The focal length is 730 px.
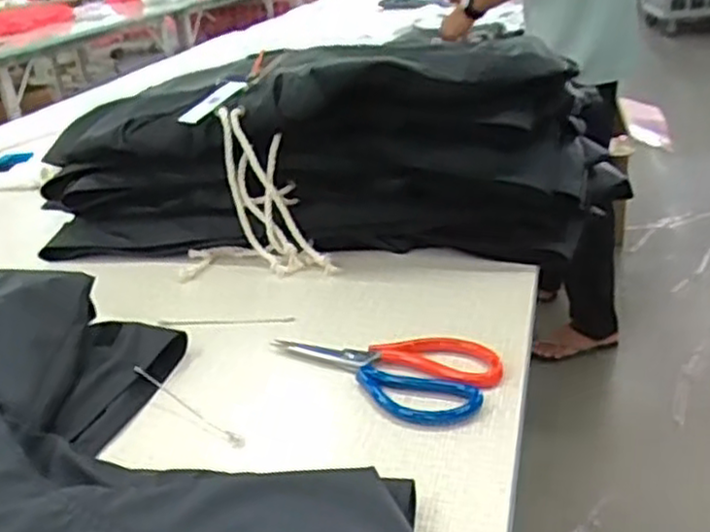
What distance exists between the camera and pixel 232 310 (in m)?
0.71

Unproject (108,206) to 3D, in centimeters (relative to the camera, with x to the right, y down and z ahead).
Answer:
(-29.8, -7.2, 86.8)

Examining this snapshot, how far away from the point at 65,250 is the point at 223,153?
0.24 meters

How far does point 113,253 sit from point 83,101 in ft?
6.05

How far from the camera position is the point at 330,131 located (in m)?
0.76

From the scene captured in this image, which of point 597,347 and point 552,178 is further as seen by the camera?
point 597,347

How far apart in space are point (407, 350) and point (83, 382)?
0.883 feet

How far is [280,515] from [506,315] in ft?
1.05

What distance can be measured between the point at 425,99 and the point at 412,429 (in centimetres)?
33.3

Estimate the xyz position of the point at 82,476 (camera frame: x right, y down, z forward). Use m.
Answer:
(-0.177, 0.136, 0.463)

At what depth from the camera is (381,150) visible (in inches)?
29.68

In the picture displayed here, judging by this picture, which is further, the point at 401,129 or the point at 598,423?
the point at 598,423

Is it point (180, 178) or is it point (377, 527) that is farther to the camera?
point (180, 178)

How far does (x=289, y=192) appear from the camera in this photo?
806mm

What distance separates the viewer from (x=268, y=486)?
0.43 m

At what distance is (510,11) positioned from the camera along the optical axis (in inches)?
83.25

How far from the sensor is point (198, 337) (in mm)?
655

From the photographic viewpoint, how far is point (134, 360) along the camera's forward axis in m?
0.60

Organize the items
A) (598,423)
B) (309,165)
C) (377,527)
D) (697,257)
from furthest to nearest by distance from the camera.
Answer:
1. (697,257)
2. (598,423)
3. (309,165)
4. (377,527)

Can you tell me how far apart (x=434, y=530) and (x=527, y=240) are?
0.39 m

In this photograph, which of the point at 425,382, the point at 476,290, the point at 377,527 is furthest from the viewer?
the point at 476,290

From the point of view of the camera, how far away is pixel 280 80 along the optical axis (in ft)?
2.51

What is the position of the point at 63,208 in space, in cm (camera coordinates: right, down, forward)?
(-36.7, -7.3, 90.0)
